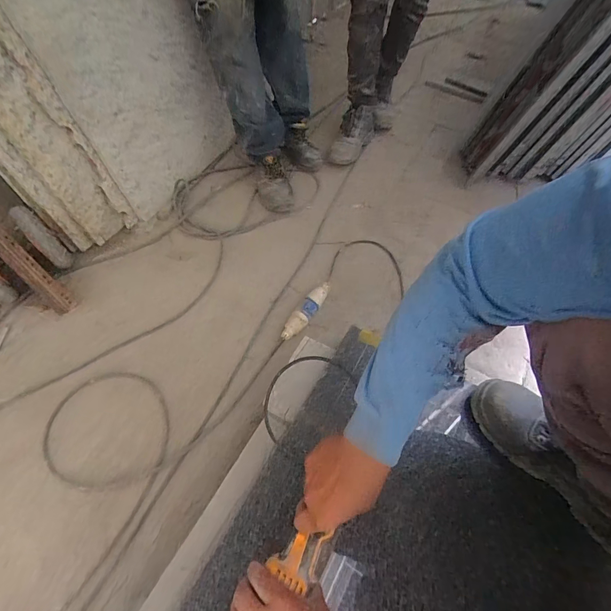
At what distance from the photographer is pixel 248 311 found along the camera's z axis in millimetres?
968

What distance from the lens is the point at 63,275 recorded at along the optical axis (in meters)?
1.000

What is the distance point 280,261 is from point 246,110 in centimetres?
47.5

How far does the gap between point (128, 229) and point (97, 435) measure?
65.9 centimetres

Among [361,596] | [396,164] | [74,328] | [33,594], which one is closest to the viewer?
[361,596]

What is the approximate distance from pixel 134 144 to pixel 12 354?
66.4 cm

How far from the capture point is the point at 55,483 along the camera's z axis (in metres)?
0.718

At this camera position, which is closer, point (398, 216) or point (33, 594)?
point (33, 594)

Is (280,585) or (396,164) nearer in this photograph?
(280,585)

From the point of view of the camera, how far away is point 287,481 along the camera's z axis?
0.544 metres

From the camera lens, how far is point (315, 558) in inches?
15.50

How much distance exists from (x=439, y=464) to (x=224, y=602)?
1.229 feet

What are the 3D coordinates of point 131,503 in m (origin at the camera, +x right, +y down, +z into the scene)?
(-0.354, 0.403, 0.691)

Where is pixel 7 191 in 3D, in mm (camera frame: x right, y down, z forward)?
(-857, -327, 995)

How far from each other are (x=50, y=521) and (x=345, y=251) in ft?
3.148

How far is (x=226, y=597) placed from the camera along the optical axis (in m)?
0.467

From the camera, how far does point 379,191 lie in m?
1.234

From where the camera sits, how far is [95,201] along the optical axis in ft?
3.342

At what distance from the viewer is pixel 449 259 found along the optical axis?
32.9 centimetres

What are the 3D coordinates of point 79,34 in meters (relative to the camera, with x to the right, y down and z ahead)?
(-0.535, -0.641, 0.823)

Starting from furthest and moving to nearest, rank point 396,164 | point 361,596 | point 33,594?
point 396,164
point 33,594
point 361,596

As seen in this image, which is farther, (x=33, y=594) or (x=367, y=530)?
(x=33, y=594)

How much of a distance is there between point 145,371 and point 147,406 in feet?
0.290
